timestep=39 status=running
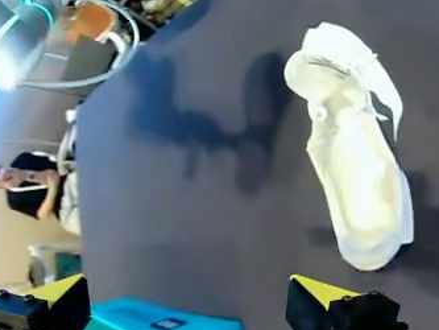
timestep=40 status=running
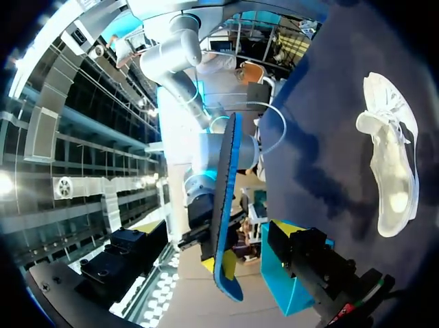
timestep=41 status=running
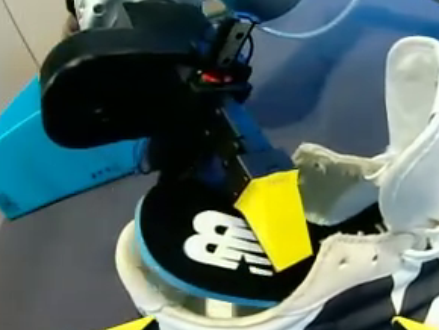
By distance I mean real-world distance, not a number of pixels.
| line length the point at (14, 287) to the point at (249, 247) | 39.3 centimeters |
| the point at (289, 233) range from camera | 13.1 centimeters |
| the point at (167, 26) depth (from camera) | 17.2 centimeters |
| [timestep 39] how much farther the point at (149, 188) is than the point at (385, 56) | 29.7 centimeters |
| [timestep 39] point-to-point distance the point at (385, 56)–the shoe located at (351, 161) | 17.6 centimeters |
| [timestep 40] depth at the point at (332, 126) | 31.1 centimeters |
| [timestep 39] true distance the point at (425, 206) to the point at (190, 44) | 50.8 centimeters |
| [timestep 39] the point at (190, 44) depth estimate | 54.4 centimeters |
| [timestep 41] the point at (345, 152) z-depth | 31.0 centimeters |
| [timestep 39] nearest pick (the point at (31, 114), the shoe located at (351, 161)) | the shoe located at (351, 161) |
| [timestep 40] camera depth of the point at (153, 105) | 606.5 centimeters |
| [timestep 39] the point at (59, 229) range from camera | 194.9 centimeters |
